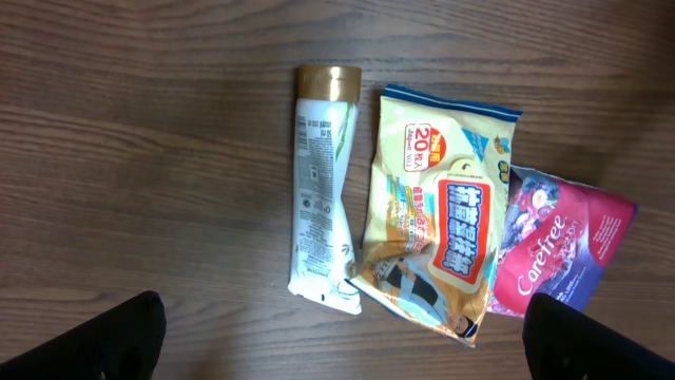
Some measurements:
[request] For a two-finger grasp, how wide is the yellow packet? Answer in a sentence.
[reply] To fit around the yellow packet, the fingers should spread 11.3 cm.
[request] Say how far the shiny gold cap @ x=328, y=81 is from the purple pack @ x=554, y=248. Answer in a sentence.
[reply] As the crow flies, the shiny gold cap to the purple pack is 23.4 cm.
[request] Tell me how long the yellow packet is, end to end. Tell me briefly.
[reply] Tip to tip, the yellow packet measures about 18.5 cm.
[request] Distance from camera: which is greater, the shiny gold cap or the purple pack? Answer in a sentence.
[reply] Ranking the shiny gold cap and the purple pack by depth, the farther comes out as the purple pack.
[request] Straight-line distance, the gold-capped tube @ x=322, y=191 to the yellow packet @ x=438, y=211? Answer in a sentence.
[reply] distance from the gold-capped tube to the yellow packet is roughly 10.0 cm
